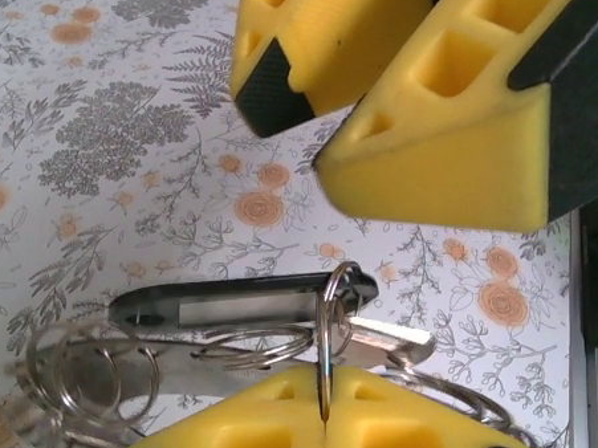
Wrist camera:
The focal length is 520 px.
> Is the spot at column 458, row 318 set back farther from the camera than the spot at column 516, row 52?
yes
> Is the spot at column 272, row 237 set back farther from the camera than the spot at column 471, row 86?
yes
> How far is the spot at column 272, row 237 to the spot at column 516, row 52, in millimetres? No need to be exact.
334mm
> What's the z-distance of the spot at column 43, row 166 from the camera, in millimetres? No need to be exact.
415mm
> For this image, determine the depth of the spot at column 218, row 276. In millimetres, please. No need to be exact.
371mm
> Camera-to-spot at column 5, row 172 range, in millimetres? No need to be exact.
404mm
